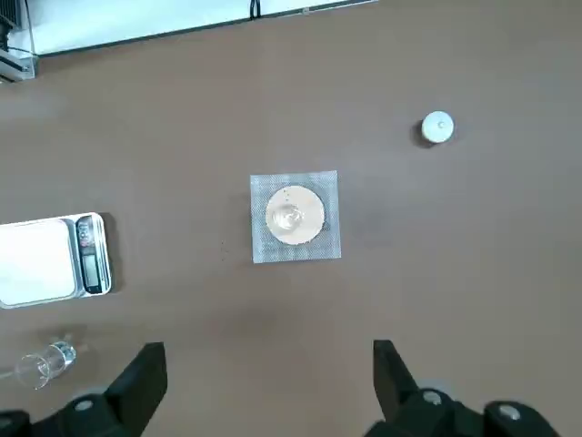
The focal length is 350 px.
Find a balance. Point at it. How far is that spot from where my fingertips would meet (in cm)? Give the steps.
Where the fingertips would meet: pixel (272, 343), depth ≈ 15.6 cm
Balance: pixel (50, 259), depth ≈ 61.2 cm
Forward = object depth - fingertip depth = 61.2 - 15.6 = 45.6 cm
Right of the fingertips ≈ -41.5 cm
Down from the fingertips ≈ 1.5 cm
Straight-line distance = √(forward² + right² + down²) = √(45.6² + (-41.5)² + 1.5²) = 61.7 cm
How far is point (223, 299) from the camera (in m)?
0.64
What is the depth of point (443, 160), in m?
0.62
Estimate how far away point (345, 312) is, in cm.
62.6
